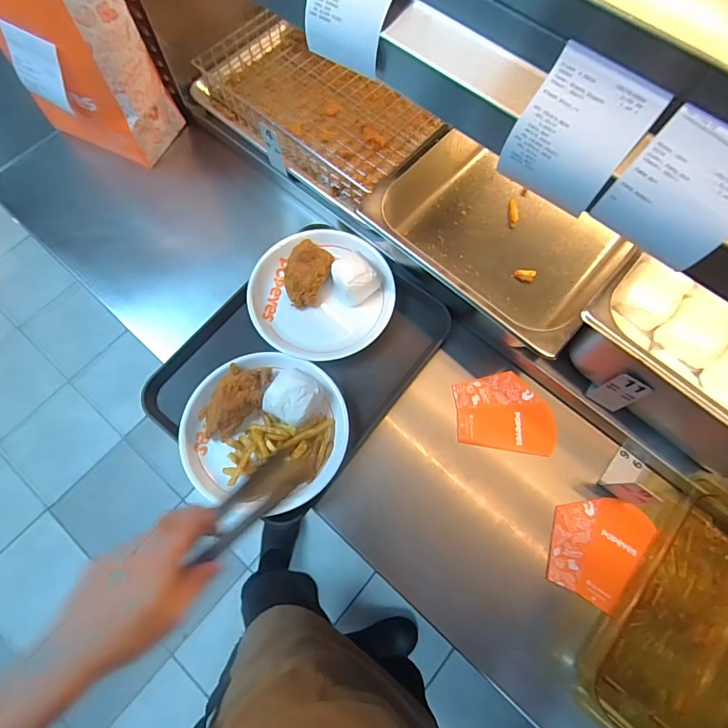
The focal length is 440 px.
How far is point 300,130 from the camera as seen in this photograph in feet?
2.49

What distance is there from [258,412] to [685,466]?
0.58 m

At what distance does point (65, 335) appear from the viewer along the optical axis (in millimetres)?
1454

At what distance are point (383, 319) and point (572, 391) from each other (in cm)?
29.3

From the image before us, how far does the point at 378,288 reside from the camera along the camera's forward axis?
0.68 metres

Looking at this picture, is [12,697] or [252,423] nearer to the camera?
[12,697]

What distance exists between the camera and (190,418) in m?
0.60

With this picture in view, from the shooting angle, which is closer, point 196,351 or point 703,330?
point 703,330

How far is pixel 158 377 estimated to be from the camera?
2.119 ft

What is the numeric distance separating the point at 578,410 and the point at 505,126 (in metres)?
0.45

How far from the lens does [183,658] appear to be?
122.2cm

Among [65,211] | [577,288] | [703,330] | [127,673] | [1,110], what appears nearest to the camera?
[703,330]

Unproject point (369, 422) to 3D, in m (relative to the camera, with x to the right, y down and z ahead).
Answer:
(0.007, 0.084, 0.632)

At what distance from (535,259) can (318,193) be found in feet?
1.19

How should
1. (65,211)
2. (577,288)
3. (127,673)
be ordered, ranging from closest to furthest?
(577,288), (65,211), (127,673)

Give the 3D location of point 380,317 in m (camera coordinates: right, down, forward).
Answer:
(0.025, -0.070, 0.666)

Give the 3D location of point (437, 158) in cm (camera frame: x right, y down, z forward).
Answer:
(12.3, -34.3, 73.3)

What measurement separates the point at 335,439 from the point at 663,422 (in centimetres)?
44.8

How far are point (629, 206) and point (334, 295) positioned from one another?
1.433 feet

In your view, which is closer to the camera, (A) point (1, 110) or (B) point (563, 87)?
(B) point (563, 87)

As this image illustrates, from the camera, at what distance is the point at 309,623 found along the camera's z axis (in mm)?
641

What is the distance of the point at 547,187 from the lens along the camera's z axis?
0.34 m

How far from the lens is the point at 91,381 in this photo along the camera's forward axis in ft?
4.67
